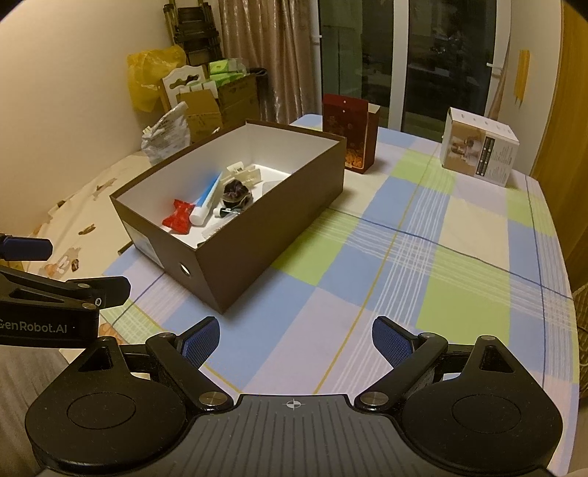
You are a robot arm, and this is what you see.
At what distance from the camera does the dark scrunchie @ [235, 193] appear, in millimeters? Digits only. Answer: 465
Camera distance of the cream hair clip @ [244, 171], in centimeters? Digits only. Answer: 50.1
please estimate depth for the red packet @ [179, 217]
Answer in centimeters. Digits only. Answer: 44.1
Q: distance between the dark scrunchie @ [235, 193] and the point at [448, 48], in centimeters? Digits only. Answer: 234.8
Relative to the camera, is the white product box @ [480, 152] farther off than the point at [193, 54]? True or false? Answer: false
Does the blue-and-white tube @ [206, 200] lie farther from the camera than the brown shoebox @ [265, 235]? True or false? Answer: true
